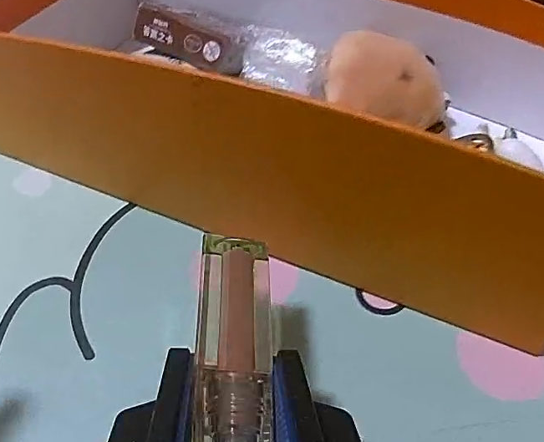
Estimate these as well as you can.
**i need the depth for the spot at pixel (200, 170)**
roughly 0.161 meters

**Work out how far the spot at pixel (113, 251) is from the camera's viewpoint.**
roughly 0.176 meters

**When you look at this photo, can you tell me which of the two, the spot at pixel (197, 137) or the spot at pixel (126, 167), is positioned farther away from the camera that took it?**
the spot at pixel (126, 167)

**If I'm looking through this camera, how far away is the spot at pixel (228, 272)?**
roughly 0.123 meters

